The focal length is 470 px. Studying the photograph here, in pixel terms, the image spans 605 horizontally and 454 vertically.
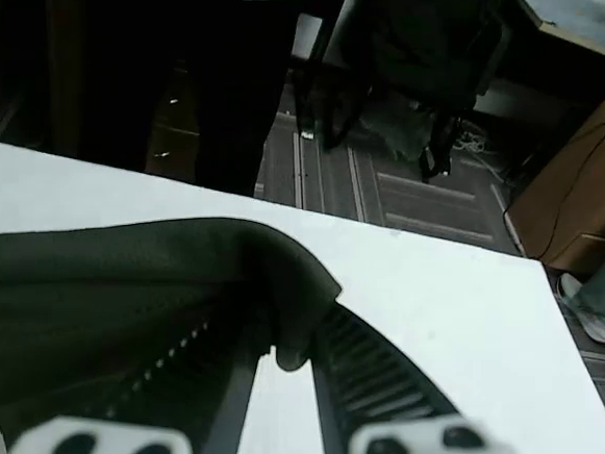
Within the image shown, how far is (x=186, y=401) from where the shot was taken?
3.47 inches

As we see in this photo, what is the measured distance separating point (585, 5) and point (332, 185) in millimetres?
1219

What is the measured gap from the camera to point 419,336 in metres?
0.484

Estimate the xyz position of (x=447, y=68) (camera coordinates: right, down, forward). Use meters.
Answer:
(0.515, -0.565, 1.664)

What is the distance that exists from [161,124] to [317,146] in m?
0.594

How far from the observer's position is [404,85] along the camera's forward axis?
1.622m

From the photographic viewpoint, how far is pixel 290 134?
1.793 metres

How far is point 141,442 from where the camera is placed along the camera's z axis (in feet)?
0.243

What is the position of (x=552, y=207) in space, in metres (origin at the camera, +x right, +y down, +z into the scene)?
(0.887, -0.068, 1.653)

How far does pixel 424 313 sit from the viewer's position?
50.6 centimetres

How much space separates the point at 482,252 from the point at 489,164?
163.6cm

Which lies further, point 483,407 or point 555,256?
point 555,256

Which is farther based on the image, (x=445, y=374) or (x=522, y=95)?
(x=522, y=95)

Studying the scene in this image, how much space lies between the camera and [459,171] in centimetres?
197.7

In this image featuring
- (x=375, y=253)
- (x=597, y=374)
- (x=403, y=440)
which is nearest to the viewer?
(x=403, y=440)

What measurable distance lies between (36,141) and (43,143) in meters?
0.019

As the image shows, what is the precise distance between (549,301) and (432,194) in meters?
1.272

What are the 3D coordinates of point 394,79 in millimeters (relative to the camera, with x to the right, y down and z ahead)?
(316, -508, 1614)

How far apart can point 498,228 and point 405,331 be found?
4.810 ft

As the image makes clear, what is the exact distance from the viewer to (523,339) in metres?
0.523

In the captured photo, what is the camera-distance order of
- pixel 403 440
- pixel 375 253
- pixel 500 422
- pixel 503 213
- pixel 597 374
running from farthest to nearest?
pixel 503 213 > pixel 597 374 > pixel 375 253 > pixel 500 422 > pixel 403 440

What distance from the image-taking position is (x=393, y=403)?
3.41 inches
